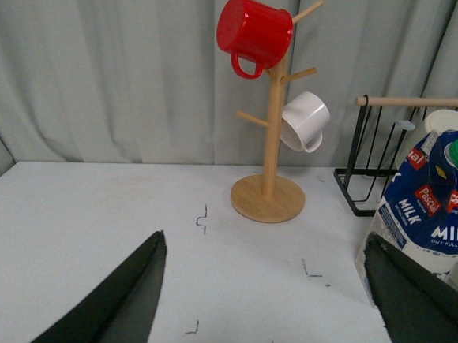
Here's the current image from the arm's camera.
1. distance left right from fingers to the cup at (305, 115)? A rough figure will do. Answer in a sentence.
The off-center distance of the cup at (305, 115) from the gripper centerline is 10 centimeters to the right.
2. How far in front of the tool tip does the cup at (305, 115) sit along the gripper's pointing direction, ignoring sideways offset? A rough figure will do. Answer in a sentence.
The fingertips would draw level with the cup at (305, 115) after a forward move of 37 centimeters.
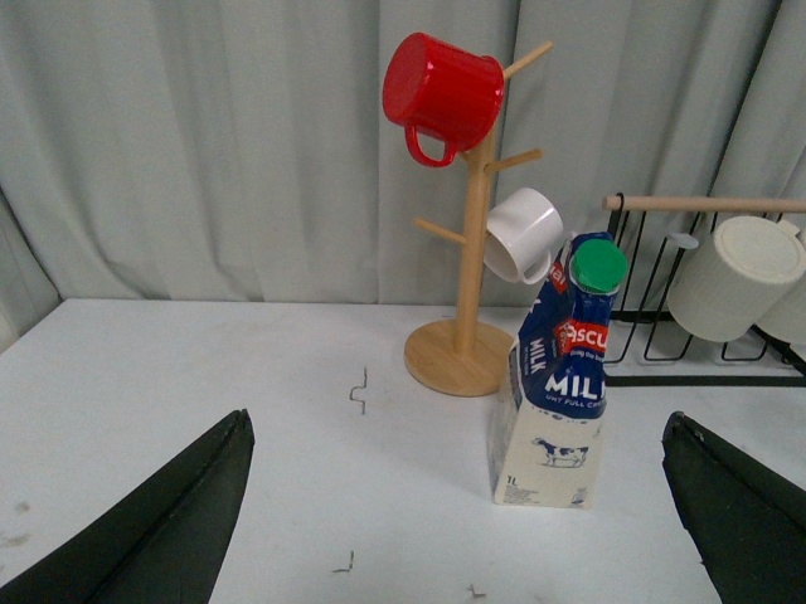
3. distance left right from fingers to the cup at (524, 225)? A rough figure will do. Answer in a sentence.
The off-center distance of the cup at (524, 225) from the gripper centerline is 10 centimeters to the right.
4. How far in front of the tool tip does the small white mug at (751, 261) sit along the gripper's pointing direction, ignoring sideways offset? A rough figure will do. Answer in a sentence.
The fingertips would draw level with the small white mug at (751, 261) after a forward move of 30 centimeters.
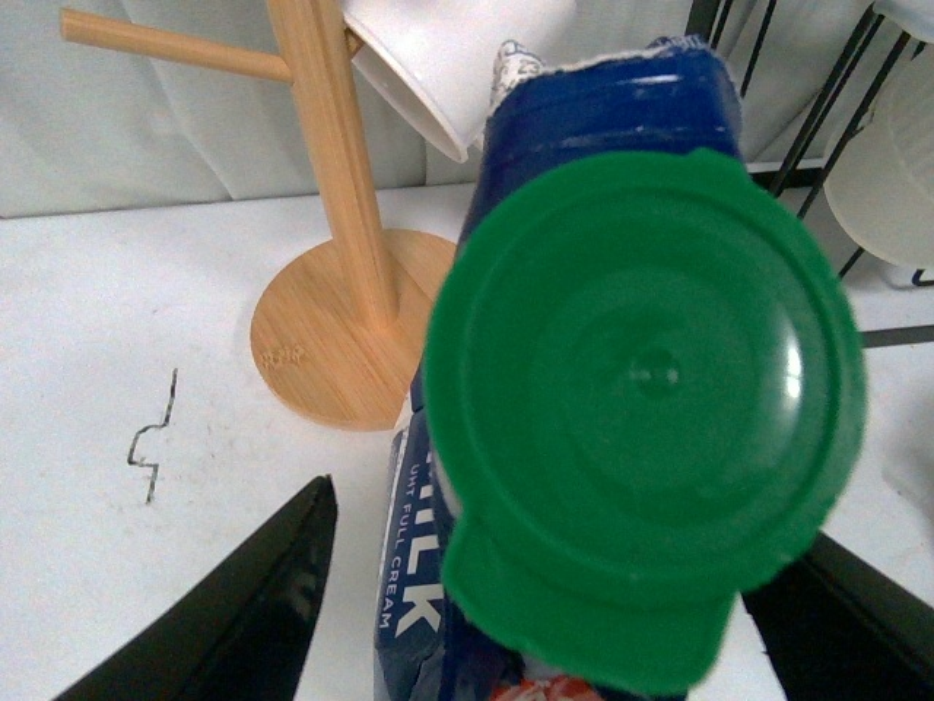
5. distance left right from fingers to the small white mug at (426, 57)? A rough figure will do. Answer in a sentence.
The off-center distance of the small white mug at (426, 57) from the gripper centerline is 2 centimeters to the left.
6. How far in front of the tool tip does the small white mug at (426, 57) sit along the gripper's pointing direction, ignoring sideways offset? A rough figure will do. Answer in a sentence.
The fingertips would draw level with the small white mug at (426, 57) after a forward move of 13 centimeters.
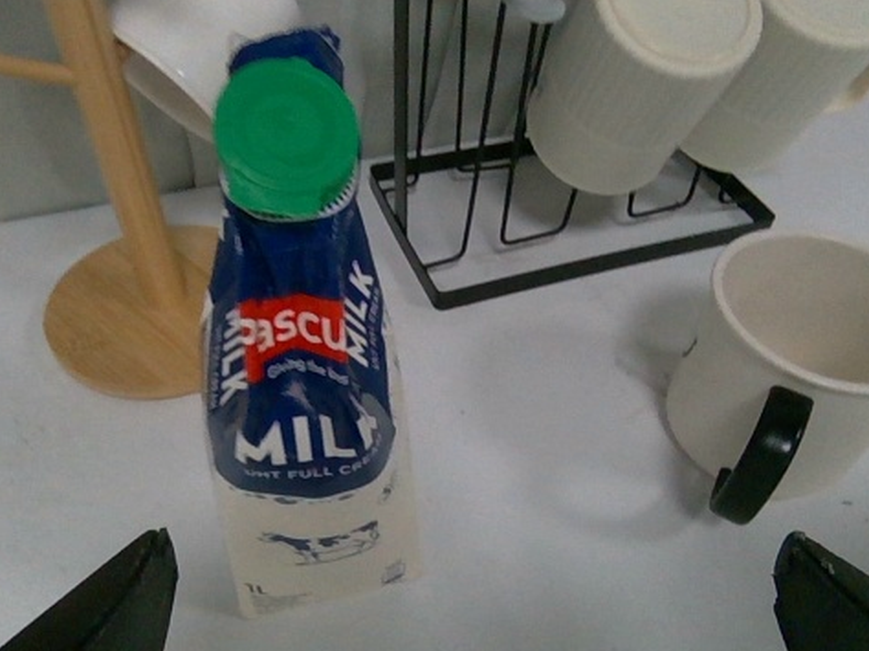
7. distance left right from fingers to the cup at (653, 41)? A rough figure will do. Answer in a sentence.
The off-center distance of the cup at (653, 41) from the gripper centerline is 10 centimeters to the right.
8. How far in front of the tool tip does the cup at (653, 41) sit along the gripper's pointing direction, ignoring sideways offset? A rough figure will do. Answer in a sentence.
The fingertips would draw level with the cup at (653, 41) after a forward move of 25 centimeters.
